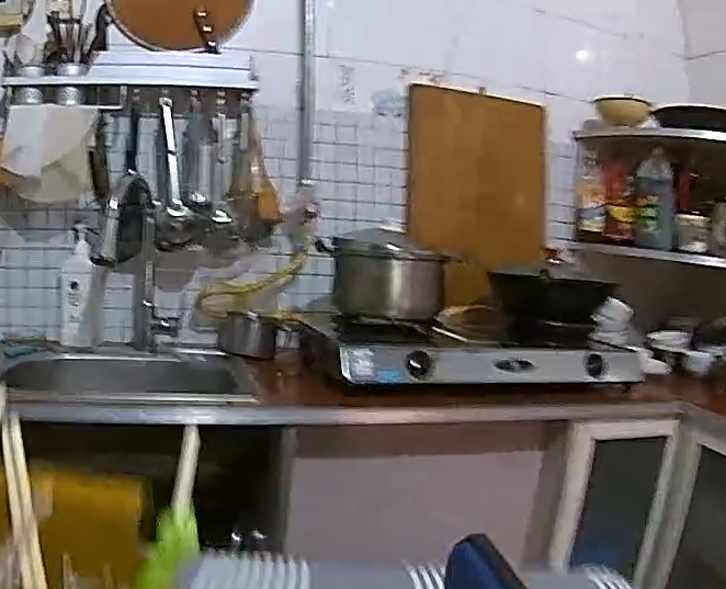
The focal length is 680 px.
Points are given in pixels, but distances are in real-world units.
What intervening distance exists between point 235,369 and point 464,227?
0.741 metres

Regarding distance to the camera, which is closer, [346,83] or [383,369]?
[383,369]

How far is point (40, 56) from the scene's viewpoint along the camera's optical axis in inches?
54.29

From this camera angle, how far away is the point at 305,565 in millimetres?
553

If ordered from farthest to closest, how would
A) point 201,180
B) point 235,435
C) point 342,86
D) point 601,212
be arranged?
point 601,212, point 342,86, point 201,180, point 235,435

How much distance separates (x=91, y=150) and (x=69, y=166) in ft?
0.235

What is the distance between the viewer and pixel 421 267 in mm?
1328

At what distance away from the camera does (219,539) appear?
1.348 meters

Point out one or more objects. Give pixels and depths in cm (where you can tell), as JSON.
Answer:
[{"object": "sink", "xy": [127, 376]}, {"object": "green utensil", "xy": [166, 563], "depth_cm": 26.6}, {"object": "gas stove", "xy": [478, 354], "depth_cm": 127.5}]

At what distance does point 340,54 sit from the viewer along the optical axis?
1.651 metres

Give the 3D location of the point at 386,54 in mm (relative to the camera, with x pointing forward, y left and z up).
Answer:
(1691, -85, 619)

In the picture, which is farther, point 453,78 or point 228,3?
point 453,78

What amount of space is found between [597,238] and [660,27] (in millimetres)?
821

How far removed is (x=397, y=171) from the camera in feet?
5.648

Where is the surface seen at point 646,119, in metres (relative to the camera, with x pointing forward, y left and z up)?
(1.740, -0.817, 0.487)

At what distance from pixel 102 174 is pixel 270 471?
30.23 inches

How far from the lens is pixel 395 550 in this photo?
1254mm

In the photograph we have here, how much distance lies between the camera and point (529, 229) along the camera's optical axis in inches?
71.91
